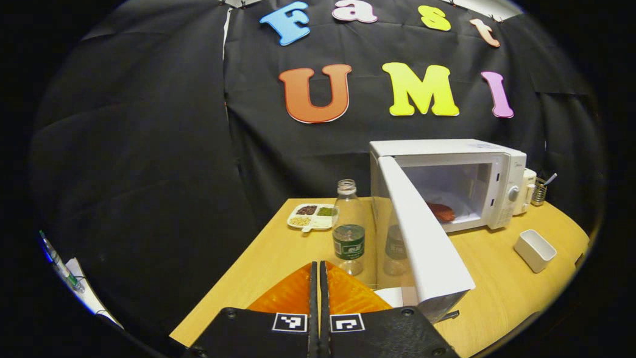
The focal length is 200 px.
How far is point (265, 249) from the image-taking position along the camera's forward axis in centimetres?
46.3

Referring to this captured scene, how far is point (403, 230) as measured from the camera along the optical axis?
143 millimetres

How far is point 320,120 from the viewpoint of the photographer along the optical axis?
0.777 metres

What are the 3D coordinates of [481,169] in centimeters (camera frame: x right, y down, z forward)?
(42.9, -2.9, 37.8)

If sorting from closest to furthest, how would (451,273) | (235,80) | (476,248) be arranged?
(451,273) < (476,248) < (235,80)

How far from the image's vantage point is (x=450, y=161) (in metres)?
0.340

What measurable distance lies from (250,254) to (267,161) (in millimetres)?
508

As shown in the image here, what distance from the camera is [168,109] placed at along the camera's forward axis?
50.4 centimetres

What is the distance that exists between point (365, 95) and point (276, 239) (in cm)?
71.0

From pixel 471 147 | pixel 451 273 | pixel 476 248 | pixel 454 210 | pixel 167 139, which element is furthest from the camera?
pixel 167 139

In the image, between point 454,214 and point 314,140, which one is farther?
point 314,140

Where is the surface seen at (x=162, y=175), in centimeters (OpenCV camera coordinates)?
(-54.9, -1.4, 52.4)

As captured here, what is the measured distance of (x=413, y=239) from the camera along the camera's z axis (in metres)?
0.126

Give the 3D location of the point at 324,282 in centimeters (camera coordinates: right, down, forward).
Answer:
(0.4, 7.3, 10.6)

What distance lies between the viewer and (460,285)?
7.3 centimetres

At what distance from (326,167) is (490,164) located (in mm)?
612

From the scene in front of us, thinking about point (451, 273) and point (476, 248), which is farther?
point (476, 248)

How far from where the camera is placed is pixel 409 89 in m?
0.708

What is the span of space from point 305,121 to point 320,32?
522mm

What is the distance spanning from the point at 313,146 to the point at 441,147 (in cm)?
51.7

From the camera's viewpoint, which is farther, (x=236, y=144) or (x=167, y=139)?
(x=236, y=144)

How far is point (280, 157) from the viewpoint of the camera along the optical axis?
81.7cm

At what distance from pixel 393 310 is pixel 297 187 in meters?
0.799
